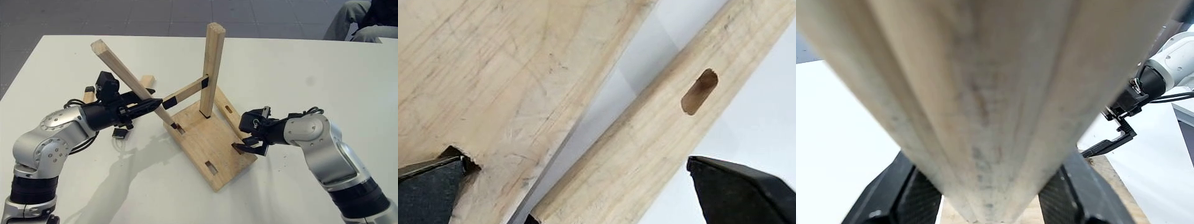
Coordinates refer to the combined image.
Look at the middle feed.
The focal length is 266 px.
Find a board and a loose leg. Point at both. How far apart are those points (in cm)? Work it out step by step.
Board: pixel (415, 25), depth: about 10.0 cm
Loose leg: pixel (670, 132), depth: about 12.9 cm
Difference across the image: about 11.1 cm
Depth difference = 12.9 - 10.0 = 2.9 cm
Straight-line distance = sqrt(difference across the image^2 + depth difference^2) = sqrt(11.1^2 + 2.9^2) = 11.5 cm
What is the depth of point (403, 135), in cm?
9.7
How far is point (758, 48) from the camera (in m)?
0.154
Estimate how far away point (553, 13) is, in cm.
11.3
